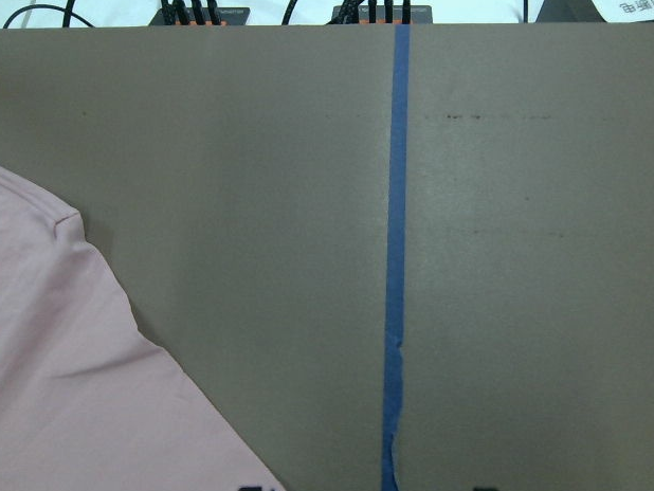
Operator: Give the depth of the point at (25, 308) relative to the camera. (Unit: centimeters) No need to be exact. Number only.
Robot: 28
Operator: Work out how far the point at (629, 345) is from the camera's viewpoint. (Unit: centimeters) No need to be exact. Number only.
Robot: 26
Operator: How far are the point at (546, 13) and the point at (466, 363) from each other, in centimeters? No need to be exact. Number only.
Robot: 32
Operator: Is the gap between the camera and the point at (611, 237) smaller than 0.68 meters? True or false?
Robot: True.
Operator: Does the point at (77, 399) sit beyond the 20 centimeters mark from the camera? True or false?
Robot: True.
